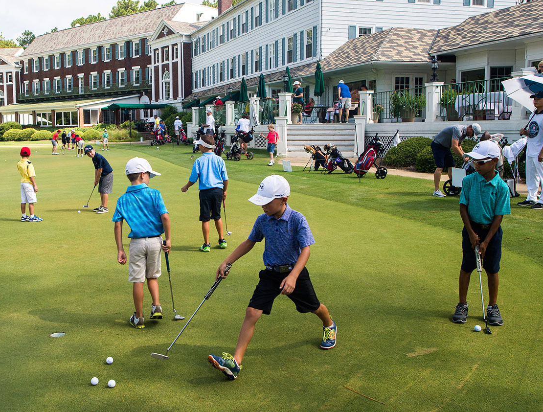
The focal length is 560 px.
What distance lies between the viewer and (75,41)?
76790 mm

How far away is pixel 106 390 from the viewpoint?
4451 mm

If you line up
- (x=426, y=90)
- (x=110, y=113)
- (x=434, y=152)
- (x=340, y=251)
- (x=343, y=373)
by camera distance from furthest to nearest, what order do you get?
1. (x=110, y=113)
2. (x=426, y=90)
3. (x=434, y=152)
4. (x=340, y=251)
5. (x=343, y=373)

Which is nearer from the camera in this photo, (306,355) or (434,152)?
(306,355)

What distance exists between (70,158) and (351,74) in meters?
17.8

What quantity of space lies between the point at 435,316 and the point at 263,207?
2.57 m

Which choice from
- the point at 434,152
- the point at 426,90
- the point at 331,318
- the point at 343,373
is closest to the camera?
the point at 343,373

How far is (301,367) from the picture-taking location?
191 inches

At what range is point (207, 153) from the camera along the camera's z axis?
9.43m

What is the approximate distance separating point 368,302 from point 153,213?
2.66 m

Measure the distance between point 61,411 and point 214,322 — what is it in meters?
2.11

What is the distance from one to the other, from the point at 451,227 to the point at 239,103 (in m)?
25.2

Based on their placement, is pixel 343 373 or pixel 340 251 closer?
pixel 343 373

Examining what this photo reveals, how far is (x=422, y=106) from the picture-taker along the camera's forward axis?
23.8 metres

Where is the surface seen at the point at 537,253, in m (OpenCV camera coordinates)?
(4.08, 0.72, 8.68)

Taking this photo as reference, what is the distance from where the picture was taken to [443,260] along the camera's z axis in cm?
849

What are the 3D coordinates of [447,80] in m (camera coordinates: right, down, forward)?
(9.47, -6.74, 30.46)

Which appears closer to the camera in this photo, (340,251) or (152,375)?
(152,375)

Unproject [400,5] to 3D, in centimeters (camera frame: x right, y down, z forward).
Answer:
(825, -1283, 3636)

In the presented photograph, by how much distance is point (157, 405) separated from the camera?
420cm

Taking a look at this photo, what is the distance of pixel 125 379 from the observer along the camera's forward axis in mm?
4632

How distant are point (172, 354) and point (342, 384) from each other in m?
1.62

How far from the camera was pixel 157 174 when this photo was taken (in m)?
6.77
